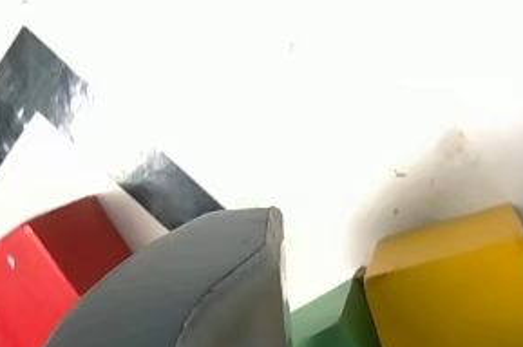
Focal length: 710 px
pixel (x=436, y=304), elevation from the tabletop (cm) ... 4.0
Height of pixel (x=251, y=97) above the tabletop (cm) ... 0.0
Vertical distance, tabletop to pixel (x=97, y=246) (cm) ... 1.6
